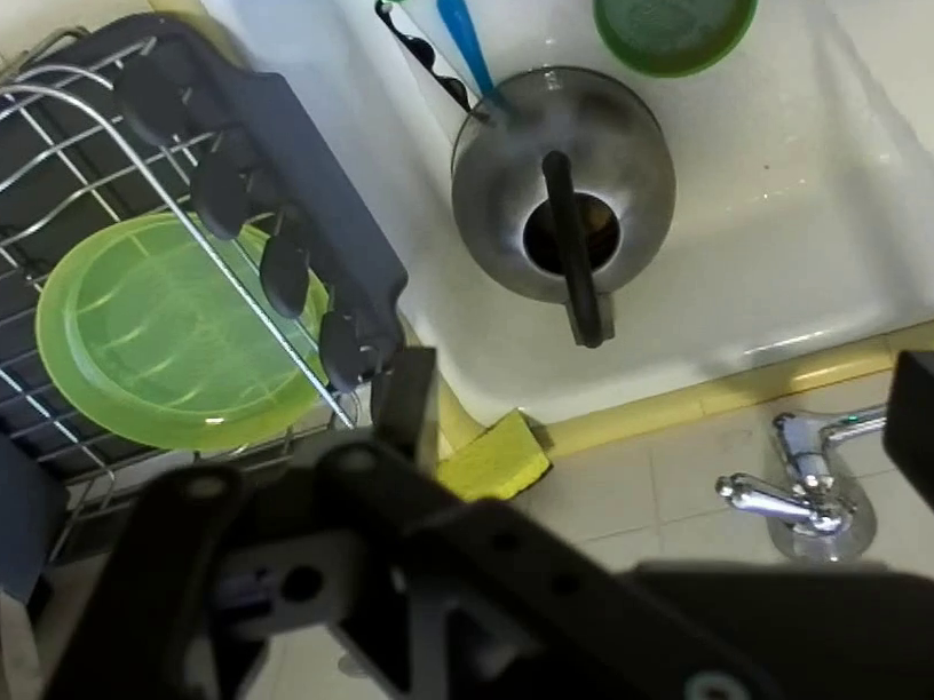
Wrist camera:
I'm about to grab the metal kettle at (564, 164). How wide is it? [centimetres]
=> 19 cm
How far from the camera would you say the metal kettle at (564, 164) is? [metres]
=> 0.59 m
